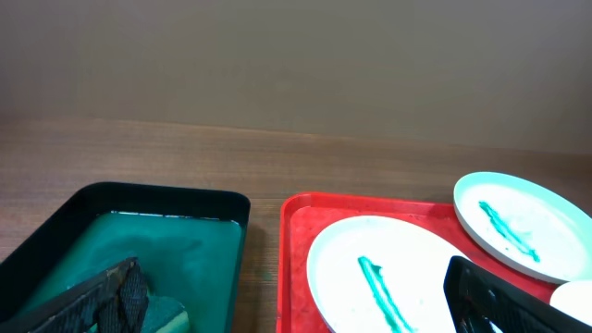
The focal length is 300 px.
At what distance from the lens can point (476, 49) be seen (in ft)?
1.876

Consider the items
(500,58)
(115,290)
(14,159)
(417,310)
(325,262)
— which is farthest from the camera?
(500,58)

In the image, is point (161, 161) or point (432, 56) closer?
point (161, 161)

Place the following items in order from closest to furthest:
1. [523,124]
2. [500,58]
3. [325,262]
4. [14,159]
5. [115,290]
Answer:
1. [115,290]
2. [325,262]
3. [14,159]
4. [500,58]
5. [523,124]

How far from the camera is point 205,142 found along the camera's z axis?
1.769ft

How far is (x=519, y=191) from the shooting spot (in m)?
0.453

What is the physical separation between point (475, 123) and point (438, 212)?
1.129 feet

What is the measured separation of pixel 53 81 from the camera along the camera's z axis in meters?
0.533

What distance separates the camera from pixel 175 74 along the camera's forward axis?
1.789 ft

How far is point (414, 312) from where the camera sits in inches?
11.04

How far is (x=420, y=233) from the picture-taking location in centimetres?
35.6

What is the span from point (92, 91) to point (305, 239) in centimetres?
48.7

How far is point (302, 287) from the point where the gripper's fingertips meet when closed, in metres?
0.214

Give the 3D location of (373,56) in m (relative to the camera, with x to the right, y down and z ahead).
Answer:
(0.143, -0.207, 0.561)

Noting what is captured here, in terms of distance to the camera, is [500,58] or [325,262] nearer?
[325,262]

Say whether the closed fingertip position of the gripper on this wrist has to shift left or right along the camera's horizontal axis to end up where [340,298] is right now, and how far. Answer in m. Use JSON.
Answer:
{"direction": "right", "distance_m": 0.043}

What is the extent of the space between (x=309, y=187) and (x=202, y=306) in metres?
0.235

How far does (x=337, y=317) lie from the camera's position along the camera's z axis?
26.8 cm

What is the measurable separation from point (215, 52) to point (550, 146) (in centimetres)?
78.6

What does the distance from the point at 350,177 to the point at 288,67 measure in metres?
0.237

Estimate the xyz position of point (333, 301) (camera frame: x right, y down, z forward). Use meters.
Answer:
(0.035, 0.126, 0.282)

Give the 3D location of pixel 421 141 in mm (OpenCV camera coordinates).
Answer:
(271, -55, 652)

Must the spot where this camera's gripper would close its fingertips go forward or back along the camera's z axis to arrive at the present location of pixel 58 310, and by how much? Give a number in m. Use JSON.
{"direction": "back", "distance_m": 0.032}

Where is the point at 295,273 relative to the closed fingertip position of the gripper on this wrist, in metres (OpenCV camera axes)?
(0.000, 0.075, 0.212)

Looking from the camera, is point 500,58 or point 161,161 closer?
point 161,161

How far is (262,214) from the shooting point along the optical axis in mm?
386

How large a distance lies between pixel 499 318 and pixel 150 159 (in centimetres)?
49.1
